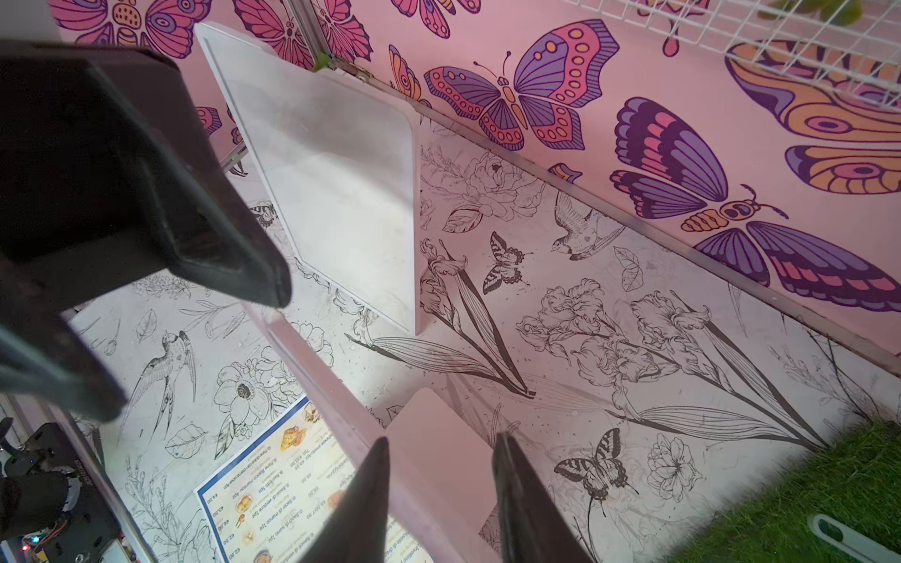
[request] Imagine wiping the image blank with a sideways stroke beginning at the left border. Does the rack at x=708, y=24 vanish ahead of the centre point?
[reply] no
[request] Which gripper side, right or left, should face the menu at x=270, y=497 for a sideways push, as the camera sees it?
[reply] left
